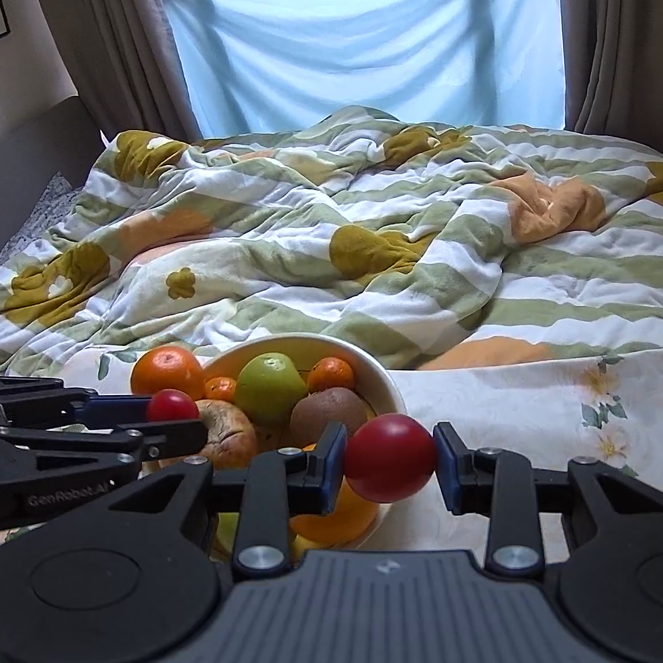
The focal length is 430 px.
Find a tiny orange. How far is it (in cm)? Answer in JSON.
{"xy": [330, 372], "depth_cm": 29.8}
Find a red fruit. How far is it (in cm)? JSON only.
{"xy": [391, 453], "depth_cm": 12.2}
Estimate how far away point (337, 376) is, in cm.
29.8
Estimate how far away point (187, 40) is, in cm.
115.6
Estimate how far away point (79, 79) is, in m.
1.088
